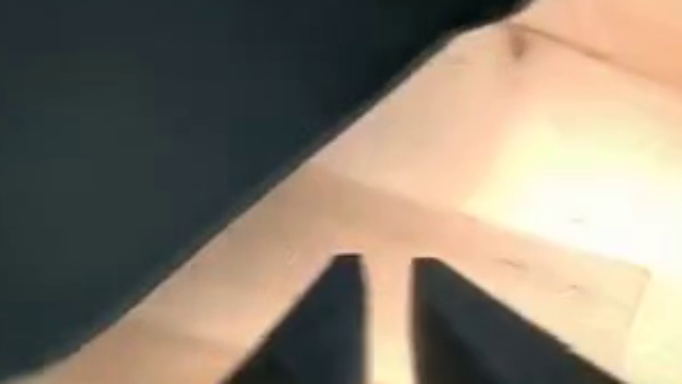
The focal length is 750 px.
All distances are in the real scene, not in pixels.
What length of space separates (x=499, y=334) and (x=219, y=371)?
10.7 centimetres

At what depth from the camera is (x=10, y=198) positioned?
0.463 feet

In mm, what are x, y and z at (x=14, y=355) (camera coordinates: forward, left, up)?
(147, 64, -32)

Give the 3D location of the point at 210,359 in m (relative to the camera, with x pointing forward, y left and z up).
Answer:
(0.175, 0.030, -0.039)

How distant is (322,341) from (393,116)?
0.325 ft

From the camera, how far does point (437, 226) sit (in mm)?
176

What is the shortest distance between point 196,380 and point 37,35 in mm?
85

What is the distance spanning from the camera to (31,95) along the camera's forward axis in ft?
0.453

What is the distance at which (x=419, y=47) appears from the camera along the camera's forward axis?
143 mm

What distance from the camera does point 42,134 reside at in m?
0.140

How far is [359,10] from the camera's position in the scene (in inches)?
5.52

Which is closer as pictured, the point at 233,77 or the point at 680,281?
the point at 233,77

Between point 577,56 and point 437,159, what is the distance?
40mm

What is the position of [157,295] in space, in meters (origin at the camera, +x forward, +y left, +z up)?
(0.170, 0.041, -0.023)

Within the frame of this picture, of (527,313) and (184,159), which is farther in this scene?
(527,313)

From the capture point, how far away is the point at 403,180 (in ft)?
0.567

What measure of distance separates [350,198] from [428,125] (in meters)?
0.024

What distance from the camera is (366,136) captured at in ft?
0.559

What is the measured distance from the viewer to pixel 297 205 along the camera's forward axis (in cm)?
17.1

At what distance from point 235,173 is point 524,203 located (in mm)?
71

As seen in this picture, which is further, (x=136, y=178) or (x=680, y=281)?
(x=680, y=281)
